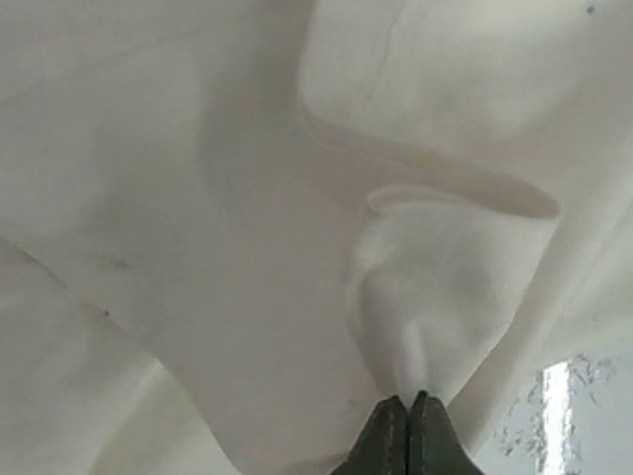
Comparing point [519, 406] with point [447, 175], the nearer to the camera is point [447, 175].
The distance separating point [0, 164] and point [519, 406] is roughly 17.6 centimeters.
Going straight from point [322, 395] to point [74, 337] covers 6.2 centimeters.
